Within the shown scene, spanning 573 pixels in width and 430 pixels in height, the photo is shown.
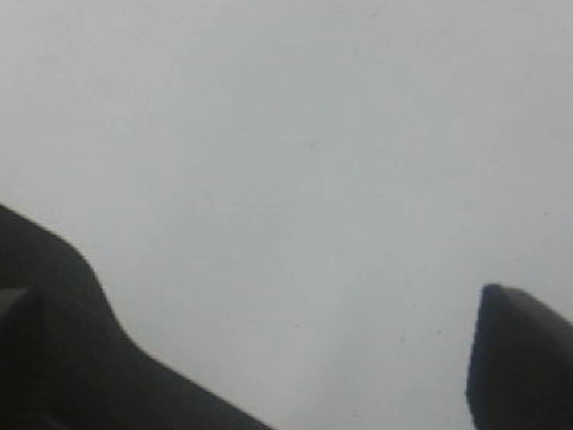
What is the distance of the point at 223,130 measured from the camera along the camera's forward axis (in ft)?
1.157

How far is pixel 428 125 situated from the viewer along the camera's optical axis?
359mm

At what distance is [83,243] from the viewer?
1.114ft

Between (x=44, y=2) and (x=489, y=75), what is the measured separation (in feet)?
0.717

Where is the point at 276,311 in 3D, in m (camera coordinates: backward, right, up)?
(-0.337, -0.004, -0.042)

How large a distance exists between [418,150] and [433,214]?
3.1cm

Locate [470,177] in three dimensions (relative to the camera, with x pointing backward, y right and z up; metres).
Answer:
(-0.354, 0.084, 0.018)

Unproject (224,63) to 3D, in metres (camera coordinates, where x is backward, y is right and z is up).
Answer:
(-0.359, -0.030, 0.073)

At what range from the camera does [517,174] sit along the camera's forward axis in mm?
356

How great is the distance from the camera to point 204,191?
34.6cm

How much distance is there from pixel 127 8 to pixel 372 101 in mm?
128

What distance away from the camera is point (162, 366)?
338mm

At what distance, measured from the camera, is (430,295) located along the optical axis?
1.122ft

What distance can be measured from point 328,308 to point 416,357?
4.2cm

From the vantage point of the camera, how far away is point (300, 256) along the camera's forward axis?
34.2 centimetres

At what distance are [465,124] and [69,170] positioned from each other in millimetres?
186

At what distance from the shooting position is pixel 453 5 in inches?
14.65

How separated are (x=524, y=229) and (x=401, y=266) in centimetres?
5.9
